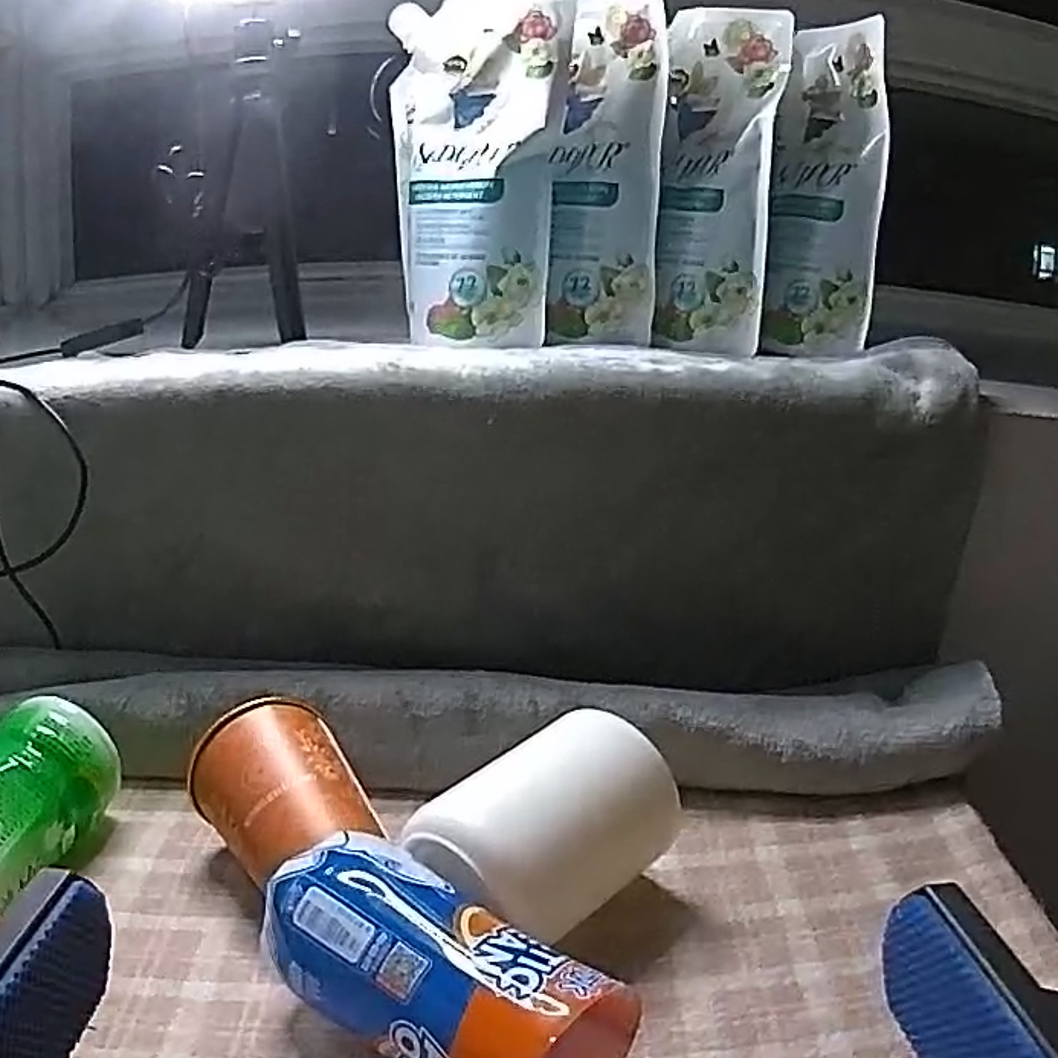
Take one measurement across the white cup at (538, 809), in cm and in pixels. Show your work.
Physical size ≈ 6.7 cm
Edge pixels: (498, 759), (610, 899)
Size in pixels = sqrt((610 - 498)^2 + (899 - 759)^2) = 179 px
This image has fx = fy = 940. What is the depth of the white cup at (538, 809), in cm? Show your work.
Depth = focal length * physical size / size in pixels = 940 * 6.7 / 179 = 35.2 cm
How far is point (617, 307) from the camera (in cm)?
52.8
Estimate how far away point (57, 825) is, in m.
0.362
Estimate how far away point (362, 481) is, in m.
0.440
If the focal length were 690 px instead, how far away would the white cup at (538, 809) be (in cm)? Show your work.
Depth = focal length * physical size / size in pixels = 690 * 6.7 / 179 = 25.8 cm
